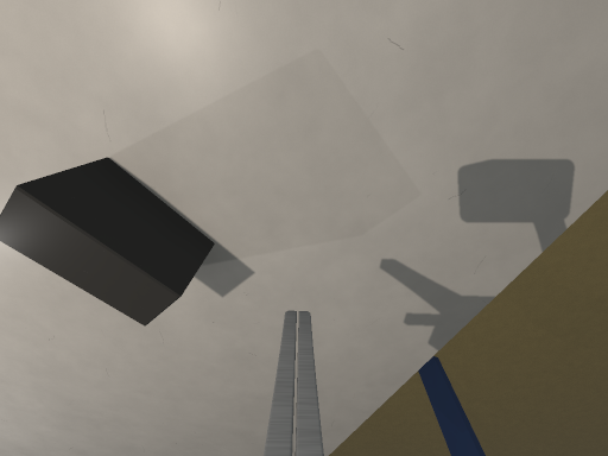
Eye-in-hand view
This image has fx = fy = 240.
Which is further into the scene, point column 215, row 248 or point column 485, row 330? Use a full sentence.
Of point column 215, row 248 and point column 485, row 330, the one with the larger depth is point column 485, row 330.
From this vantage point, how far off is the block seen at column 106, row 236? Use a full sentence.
The z-distance from the camera to the block seen at column 106, row 236 is 166 millimeters.
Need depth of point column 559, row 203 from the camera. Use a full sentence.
From the lens, point column 559, row 203 is about 220 millimeters away.
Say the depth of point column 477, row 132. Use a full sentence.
The camera is separated from point column 477, row 132 by 194 millimeters.
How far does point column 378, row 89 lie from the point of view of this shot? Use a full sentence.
The z-distance from the camera to point column 378, row 89 is 181 millimeters.
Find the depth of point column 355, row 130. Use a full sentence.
Point column 355, row 130 appears at a camera distance of 195 millimeters.
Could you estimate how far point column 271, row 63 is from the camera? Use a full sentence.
The camera is separated from point column 271, row 63 by 175 millimeters.
